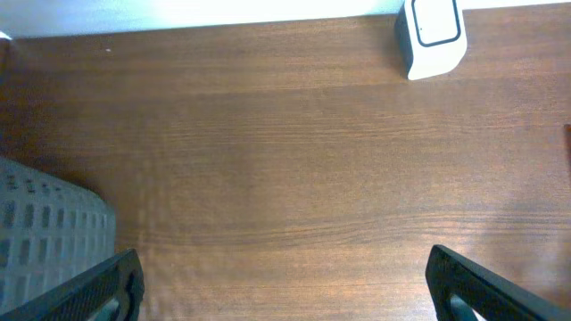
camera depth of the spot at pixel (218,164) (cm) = 50.0
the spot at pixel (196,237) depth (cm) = 47.1
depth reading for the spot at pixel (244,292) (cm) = 44.7
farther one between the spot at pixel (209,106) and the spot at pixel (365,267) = spot at pixel (209,106)
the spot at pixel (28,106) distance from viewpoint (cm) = 54.3
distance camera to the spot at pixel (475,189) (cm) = 47.2
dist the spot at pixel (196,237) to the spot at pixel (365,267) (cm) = 27.3
